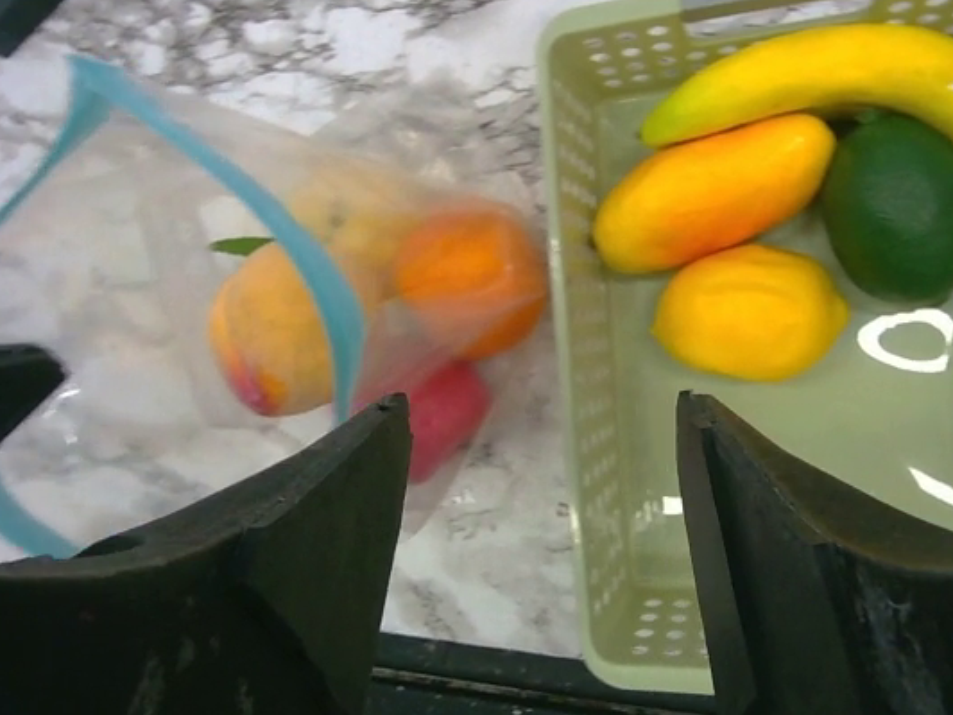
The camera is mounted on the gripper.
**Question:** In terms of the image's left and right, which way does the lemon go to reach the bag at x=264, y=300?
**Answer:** Left.

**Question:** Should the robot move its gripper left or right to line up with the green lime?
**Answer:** Right.

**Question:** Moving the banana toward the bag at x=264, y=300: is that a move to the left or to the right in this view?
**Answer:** Left.

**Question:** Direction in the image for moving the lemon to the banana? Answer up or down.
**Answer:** Up.

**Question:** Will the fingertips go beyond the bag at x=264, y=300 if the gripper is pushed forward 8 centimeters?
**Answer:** No.

